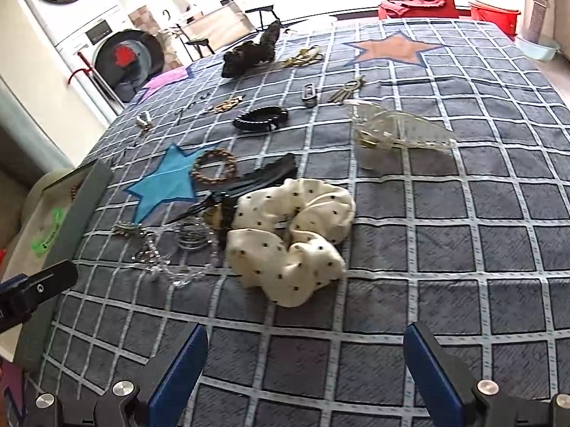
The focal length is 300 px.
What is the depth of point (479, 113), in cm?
22.9
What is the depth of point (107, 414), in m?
0.058
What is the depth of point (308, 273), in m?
0.162
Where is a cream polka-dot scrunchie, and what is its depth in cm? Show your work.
Location: (322, 211)
Opposite edges: (230, 231), (335, 248)
Apparent size = sqrt((335 - 230)^2 + (248 - 231)^2) = 106 px
True size ≈ 6.0 cm
Depth = focal length * true size / apparent size = 300 * 6.0 / 106 = 17.0 cm
